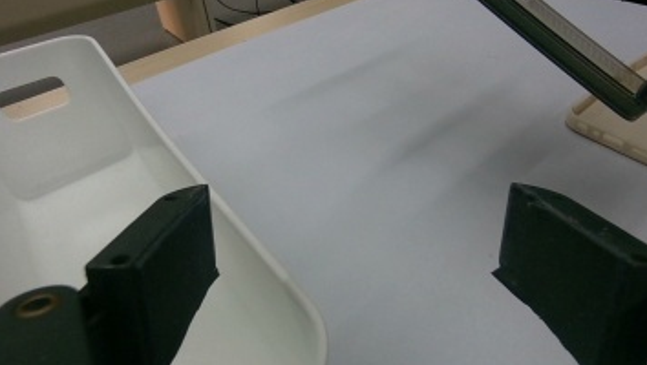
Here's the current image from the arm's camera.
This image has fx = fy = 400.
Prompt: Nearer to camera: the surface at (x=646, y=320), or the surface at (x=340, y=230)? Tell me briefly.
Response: It looks like the surface at (x=646, y=320) is nearer.

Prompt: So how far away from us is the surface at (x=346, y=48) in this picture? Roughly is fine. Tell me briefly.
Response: Somewhere near 43 cm.

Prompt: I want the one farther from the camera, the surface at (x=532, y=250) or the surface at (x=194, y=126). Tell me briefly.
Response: The more distant is the surface at (x=194, y=126).

